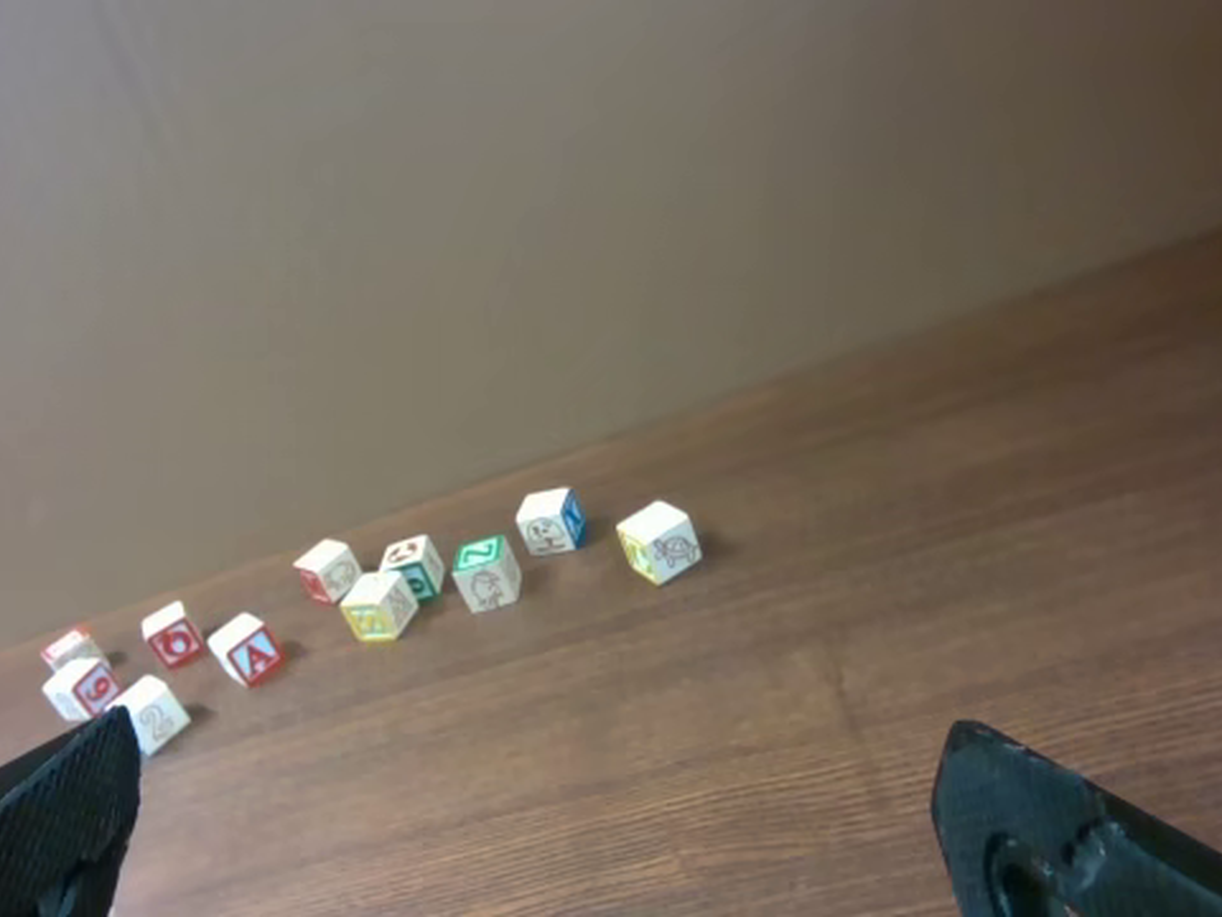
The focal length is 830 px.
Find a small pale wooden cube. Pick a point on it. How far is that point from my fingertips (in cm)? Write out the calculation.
Where the fingertips would meet: pixel (535, 759), depth ≈ 9.5 cm
Small pale wooden cube: pixel (146, 699), depth ≈ 47.8 cm
Ahead = object depth - fingertip depth = 47.8 - 9.5 = 38.3 cm
Right of the fingertips ≈ -22.7 cm
Down from the fingertips ≈ 10.7 cm
Total distance = sqrt(ahead^2 + right^2 + down^2) = sqrt(38.3^2 + (-22.7)^2 + 10.7^2) = 45.8 cm
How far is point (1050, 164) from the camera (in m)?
0.558
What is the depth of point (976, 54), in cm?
53.0
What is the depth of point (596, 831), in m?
0.317
